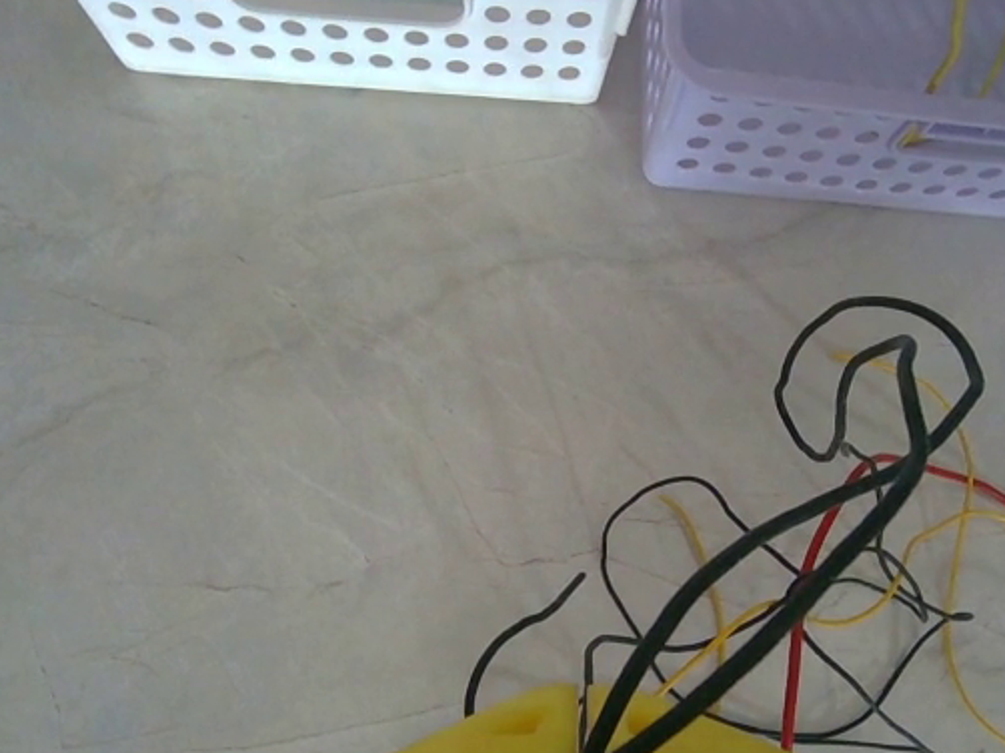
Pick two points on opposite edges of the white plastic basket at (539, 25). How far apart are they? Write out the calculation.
Real size ~ 19.3 cm
Edges: (97, 26), (627, 26)
Size in pixels = 627 - 97 = 530 px
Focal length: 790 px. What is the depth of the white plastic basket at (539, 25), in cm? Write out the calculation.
Distance = focal length * real size / size in pixels = 790 * 19.3 / 530 = 28.8 cm
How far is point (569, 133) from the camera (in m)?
0.33
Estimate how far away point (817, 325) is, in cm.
32.4
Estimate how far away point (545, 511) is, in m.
0.29
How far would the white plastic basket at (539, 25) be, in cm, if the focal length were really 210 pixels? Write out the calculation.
Distance = focal length * real size / size in pixels = 210 * 19.3 / 530 = 7.6 cm
